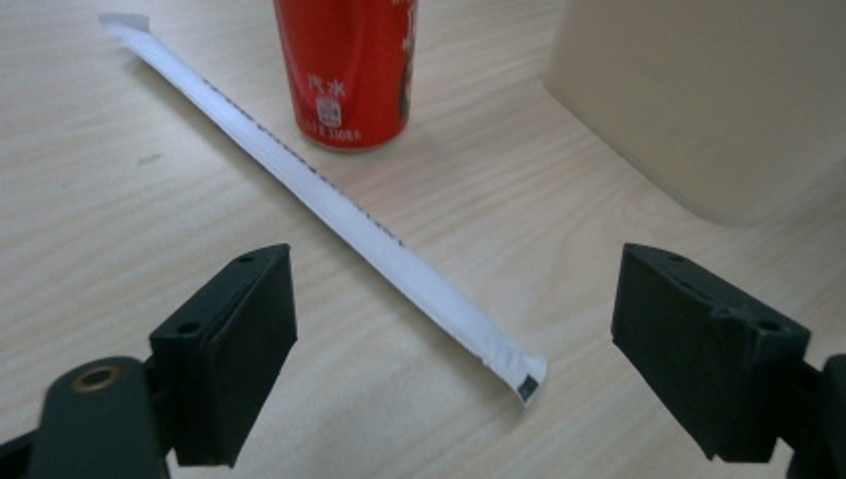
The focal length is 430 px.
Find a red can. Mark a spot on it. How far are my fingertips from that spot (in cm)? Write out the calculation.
Where the fingertips would meet: pixel (459, 268), depth ~ 11.4 cm
Red can: pixel (348, 36), depth ~ 15.8 cm
Forward = object depth - fingertip depth = 15.8 - 11.4 = 4.4 cm
Right of the fingertips ~ -3.7 cm
Down from the fingertips ~ -8.2 cm
Straight-line distance = sqrt(forward**2 + right**2 + down**2) = sqrt(4.4**2 + (-3.7)**2 + (-8.2)**2) = 10.0 cm
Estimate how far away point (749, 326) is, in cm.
6.5
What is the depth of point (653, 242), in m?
0.191
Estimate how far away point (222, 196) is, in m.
0.185
